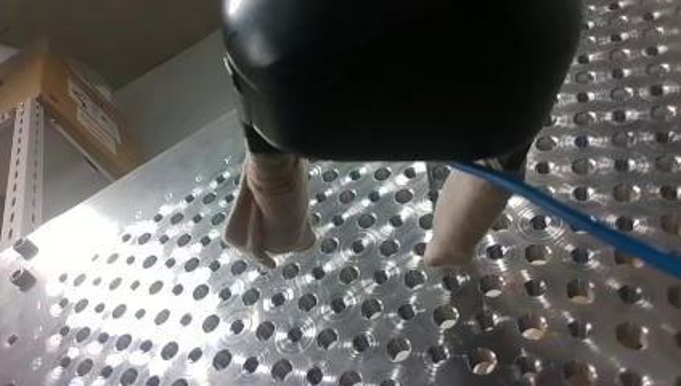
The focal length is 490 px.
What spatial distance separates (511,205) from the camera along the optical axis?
0.635 ft

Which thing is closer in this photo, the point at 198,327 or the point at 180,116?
the point at 198,327

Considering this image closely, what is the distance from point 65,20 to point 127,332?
2189 millimetres

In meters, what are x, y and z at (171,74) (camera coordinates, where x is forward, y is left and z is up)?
(2.105, 0.752, 0.573)

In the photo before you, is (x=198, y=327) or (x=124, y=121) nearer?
(x=198, y=327)

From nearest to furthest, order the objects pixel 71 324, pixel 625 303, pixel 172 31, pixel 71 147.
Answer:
pixel 625 303, pixel 71 324, pixel 71 147, pixel 172 31

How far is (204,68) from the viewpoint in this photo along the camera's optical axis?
202.7cm

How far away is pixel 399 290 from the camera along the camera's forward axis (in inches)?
7.34

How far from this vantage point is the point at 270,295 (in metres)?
0.21

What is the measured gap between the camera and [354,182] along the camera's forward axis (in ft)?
0.77

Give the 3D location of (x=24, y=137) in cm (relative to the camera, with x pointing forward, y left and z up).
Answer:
(104.4, 68.6, 15.1)

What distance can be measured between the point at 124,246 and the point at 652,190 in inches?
9.81

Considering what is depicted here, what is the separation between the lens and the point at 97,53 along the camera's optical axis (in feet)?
6.85

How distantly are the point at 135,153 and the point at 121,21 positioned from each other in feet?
2.61

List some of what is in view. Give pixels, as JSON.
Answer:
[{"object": "cable", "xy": [585, 222]}]

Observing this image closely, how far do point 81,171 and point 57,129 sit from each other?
0.13 metres

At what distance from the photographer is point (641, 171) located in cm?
18.2

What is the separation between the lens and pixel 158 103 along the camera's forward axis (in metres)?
1.94
